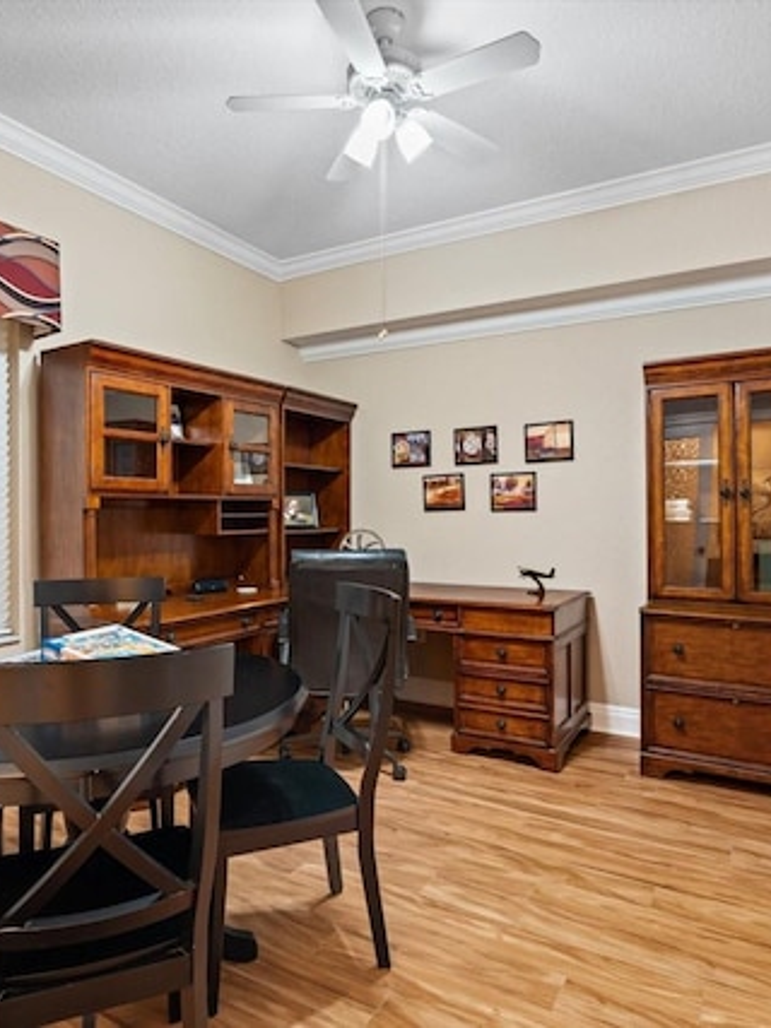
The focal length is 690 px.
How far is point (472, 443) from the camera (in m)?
4.285
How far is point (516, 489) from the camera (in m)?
4.162
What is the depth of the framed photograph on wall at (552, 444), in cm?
404.7
